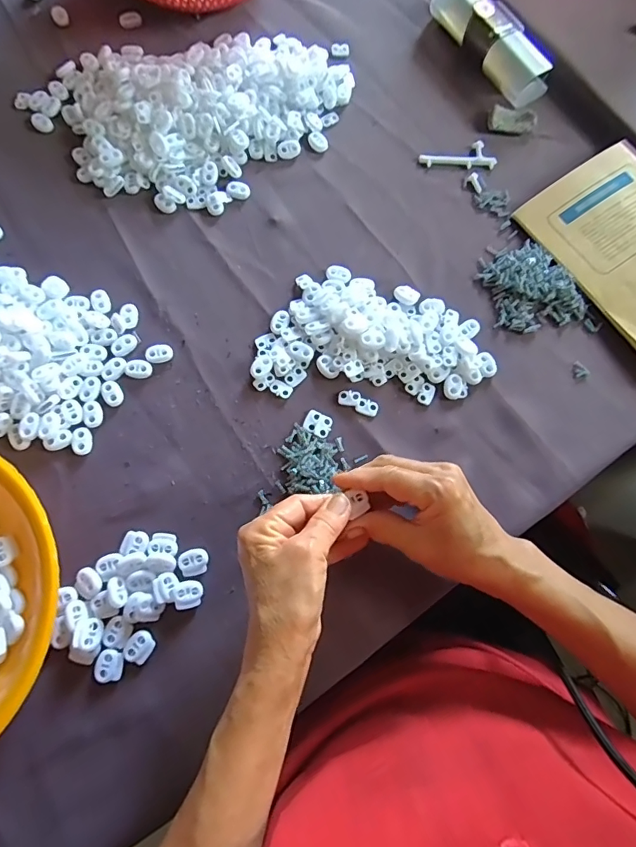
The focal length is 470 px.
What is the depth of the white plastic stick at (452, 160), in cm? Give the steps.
Opposite edges: (417, 157), (496, 159)
Real span ≈ 7.8 cm
Span in the image = √((496 − 417)² + (159 − 157)²) = 79 px
Depth = focal length × real span / span in the image = 470 × 7.8 / 79 = 46.4 cm
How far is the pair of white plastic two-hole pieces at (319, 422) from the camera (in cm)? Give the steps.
Opposite edges: (305, 417), (331, 430)
Real span ≈ 2.4 cm
Span in the image = √((331 − 305)² + (430 − 417)²) = 29 px
Depth = focal length × real span / span in the image = 470 × 2.4 / 29 = 38.9 cm
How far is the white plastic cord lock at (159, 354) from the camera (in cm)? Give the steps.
Opposite edges: (144, 354), (173, 354)
Real span ≈ 2.5 cm
Span in the image = 173 − 144 = 29 px
Depth = focal length × real span / span in the image = 470 × 2.5 / 29 = 40.5 cm
